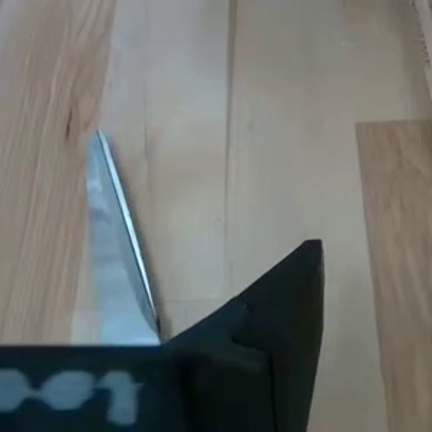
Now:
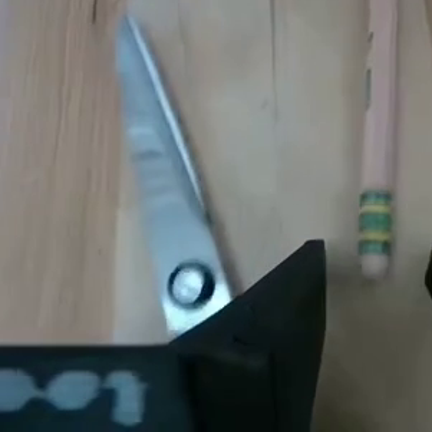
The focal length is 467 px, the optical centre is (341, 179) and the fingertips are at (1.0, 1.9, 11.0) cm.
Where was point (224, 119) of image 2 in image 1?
[178, 232]
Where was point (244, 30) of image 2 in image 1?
[202, 153]
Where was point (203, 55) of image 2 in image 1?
[164, 173]
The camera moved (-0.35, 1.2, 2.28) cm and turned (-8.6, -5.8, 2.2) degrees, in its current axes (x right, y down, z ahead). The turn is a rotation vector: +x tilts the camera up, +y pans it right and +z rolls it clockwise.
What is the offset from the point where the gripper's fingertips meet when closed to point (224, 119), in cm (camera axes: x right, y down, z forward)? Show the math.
Same point in image 1: (178, 232)
Lens distortion: small
Corrected for the turn = (178, 232) rotated by (8.6, 5.8, -2.2) degrees = (231, 166)
Disparity in y = 166 − 119 = 47 px
Pixels from centre = 166 − 179 = -13 px
Depth = (focal length × move down − pixels from centre × move ahead) ÷ disparity = (467 × 1.2 − (-13) × 2.28) ÷ 47 = (560.4 − (-29.64)) ÷ 47 = 590.04 ÷ 47 = 12.6 cm
Right of the camera = (x − centre x) × depth ÷ focal length = (224 − 341) × 12.6 ÷ 467 = -3.2 cm
Down from the camera = (y − centre y) × depth ÷ focal length = (119 − 179) × 12.6 ÷ 467 = -1.6 cm
Offset = (right, down, depth) − fingertips = (-3.2, -1.6, 12.6) − (1.0, 1.9, 11.0) = (-4.2, -3.5, 1.6) cm
Between the fingers? no
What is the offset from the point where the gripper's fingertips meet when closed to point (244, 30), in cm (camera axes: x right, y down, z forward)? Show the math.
Same point in image 1: (202, 153)
Lens distortion: small
Corrected for the turn = (202, 153) rotated by (8.6, 5.8, -2.2) degrees = (248, 88)
Disparity in y = 88 − 30 = 58 px
Pixels from centre = 88 − 179 = -91 px
Depth = (focal length × move down − pixels from centre × move ahead) ÷ disparity = (467 × 1.2 − (-91) × 2.28) ÷ 58 = (560.4 − (-207.48)) ÷ 58 = 767.88 ÷ 58 = 13.2 cm
Right of the camera = (x − centre x) × depth ÷ focal length = (244 − 341) × 13.2 ÷ 467 = -2.7 cm
Down from the camera = (y − centre y) × depth ÷ focal length = (30 − 179) × 13.2 ÷ 467 = -4.2 cm
Offset = (right, down, depth) − fingertips = (-2.7, -4.2, 13.2) − (1.0, 1.9, 11.0) = (-3.7, -6.1, 2.2) cm
Between the fingers? no
